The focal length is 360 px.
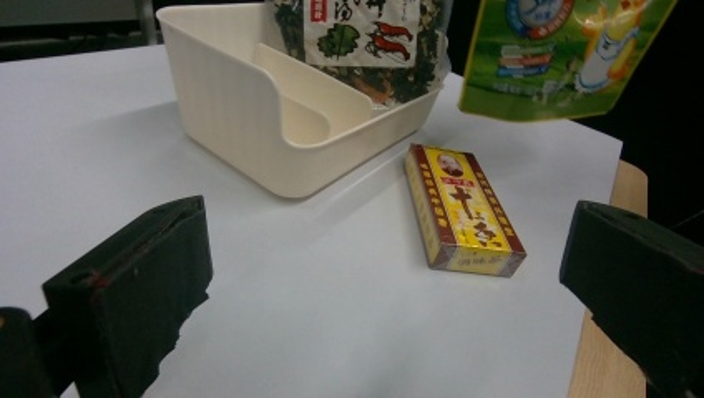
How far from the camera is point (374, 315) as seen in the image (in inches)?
7.73

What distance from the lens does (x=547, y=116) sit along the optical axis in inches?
11.67

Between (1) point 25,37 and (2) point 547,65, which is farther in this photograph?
(1) point 25,37

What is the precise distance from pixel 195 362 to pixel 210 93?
160mm

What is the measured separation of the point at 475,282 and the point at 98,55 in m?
0.424

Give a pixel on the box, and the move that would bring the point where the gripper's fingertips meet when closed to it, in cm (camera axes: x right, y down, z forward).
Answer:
[460,206], offset (6.6, -0.3, 13.7)

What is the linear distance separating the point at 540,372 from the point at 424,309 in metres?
0.068

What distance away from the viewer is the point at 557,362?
7.73 inches

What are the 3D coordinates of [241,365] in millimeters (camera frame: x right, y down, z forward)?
(-50, 75, 162)

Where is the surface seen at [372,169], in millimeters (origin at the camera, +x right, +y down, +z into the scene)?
(18, -25, 308)

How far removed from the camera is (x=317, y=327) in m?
0.184

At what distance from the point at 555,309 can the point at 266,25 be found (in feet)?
1.012

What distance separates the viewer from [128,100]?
0.317 m

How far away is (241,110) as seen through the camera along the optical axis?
0.725 feet

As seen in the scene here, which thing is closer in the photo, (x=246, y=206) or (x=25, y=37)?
(x=246, y=206)

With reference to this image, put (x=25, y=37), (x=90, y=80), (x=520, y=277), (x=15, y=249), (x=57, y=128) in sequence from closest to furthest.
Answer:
(x=15, y=249) < (x=520, y=277) < (x=57, y=128) < (x=90, y=80) < (x=25, y=37)

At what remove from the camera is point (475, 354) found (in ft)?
0.626

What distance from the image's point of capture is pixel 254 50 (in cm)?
31.3

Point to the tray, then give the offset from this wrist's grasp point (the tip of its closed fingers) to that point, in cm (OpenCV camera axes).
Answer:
(251,108), offset (-6.9, -6.2, 10.0)
